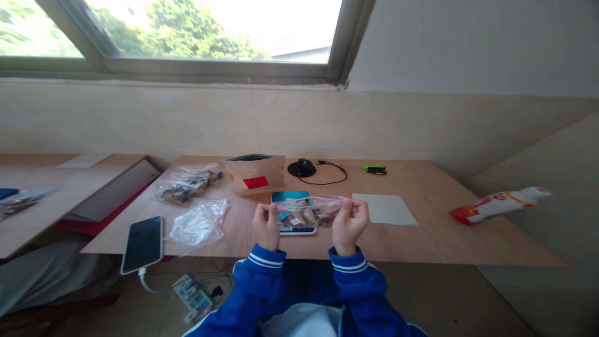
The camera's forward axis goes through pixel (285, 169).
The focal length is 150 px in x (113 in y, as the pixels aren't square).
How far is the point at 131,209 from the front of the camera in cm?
47.4

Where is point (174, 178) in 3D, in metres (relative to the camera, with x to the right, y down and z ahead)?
(-0.420, 0.044, 0.564)

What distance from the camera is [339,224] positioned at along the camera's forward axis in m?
0.28

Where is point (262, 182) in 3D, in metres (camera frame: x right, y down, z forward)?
(-0.074, 0.054, 0.461)

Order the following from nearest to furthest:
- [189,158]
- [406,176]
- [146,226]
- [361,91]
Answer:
[146,226] < [361,91] < [406,176] < [189,158]

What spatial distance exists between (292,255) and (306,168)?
0.40 metres

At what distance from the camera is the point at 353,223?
0.27 meters

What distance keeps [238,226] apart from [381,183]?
0.56 m

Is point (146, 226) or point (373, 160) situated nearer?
point (146, 226)

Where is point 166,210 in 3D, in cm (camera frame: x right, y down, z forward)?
(-38.4, 17.5, 48.3)

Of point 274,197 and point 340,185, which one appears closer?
point 274,197

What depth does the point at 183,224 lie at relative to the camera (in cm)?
43.0

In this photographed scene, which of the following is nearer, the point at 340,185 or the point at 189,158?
the point at 340,185

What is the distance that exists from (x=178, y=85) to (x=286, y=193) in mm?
580

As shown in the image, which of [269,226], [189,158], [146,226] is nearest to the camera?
[269,226]

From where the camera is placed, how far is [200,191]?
0.53m

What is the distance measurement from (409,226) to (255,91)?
739mm

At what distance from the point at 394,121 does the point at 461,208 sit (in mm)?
434

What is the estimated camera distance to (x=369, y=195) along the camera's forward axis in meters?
0.55

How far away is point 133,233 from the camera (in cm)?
40.8

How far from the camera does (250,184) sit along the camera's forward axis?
18.06 inches

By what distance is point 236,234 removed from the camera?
427mm

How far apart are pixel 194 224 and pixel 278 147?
1.575ft
